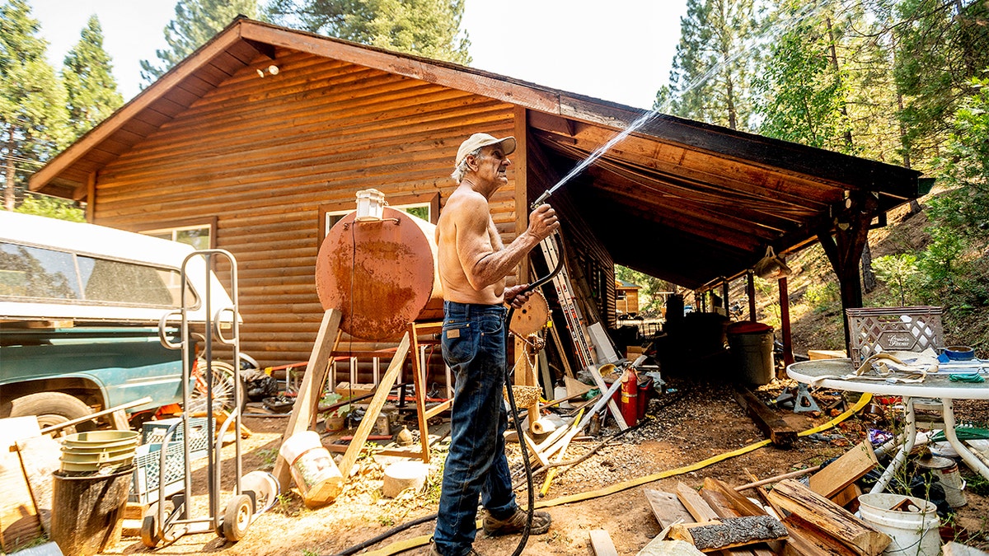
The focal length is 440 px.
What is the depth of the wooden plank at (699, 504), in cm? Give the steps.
Opposite edges: (677, 482), (708, 520)
Physical size ≈ 30.3 cm
Size in the image = √((708 − 677)² + (520 − 482)²) = 49 px
Depth = focal length × physical size / size in the image = 440 × 30.3 / 49 = 272.1 cm
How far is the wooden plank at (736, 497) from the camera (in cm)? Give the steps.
Opposite edges: (704, 478), (758, 515)
Physical size ≈ 40.3 cm
Size in the image = √((758 − 704)² + (515 − 478)²) = 65 px
Depth = focal length × physical size / size in the image = 440 × 40.3 / 65 = 272.8 cm
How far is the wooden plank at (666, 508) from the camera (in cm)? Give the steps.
Opposite edges: (643, 489), (695, 522)
Physical size ≈ 38.4 cm
Size in the image = √((695 − 643)² + (522 − 489)²) = 62 px
Depth = focal length × physical size / size in the image = 440 × 38.4 / 62 = 272.5 cm
